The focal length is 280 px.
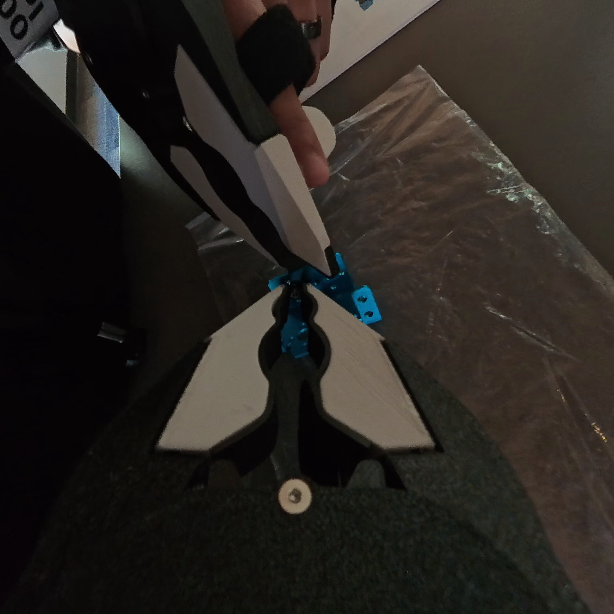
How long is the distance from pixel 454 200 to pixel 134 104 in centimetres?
16.3

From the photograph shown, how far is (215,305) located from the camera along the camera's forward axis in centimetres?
18.6

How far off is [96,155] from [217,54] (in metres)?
0.206

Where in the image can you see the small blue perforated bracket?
(364, 302)

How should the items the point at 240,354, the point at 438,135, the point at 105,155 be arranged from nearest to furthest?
the point at 240,354, the point at 438,135, the point at 105,155

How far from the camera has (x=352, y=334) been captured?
0.322 ft

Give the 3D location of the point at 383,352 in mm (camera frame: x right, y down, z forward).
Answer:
(24, 15, 90)

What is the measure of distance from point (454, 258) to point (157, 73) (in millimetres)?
152

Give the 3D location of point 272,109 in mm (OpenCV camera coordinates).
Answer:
(-14, -77, 114)

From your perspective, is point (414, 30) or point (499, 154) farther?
point (414, 30)

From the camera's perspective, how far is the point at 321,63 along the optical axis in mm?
201

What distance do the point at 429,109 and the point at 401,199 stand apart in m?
0.056

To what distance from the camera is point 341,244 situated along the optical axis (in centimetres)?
16.6

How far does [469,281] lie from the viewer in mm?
140

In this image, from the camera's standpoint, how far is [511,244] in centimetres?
13.8

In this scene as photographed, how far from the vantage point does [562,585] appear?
0.044 metres

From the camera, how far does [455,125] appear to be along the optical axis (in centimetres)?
16.0

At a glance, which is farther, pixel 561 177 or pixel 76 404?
pixel 76 404

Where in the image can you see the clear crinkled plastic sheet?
(472,251)
